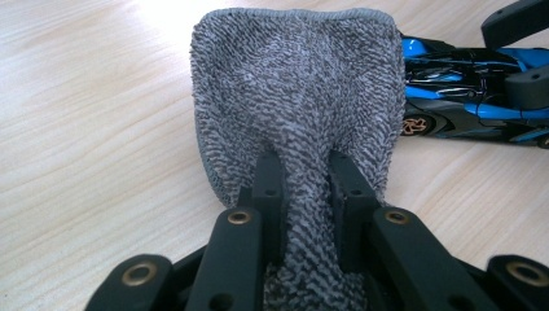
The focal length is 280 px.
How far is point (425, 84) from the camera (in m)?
0.17
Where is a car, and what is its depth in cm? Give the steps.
Pixel: (460, 105)
Edge pixels: (471, 138), (479, 49)
Span in the image = sqrt((479 - 471)^2 + (138 - 49)^2) = 89 px
Real span: about 5.5 cm
Depth = focal length * real span / span in the image = 280 * 5.5 / 89 = 17.3 cm
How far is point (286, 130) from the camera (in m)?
0.09
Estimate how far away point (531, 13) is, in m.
0.16
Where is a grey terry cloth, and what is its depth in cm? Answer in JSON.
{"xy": [298, 70], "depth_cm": 10.1}
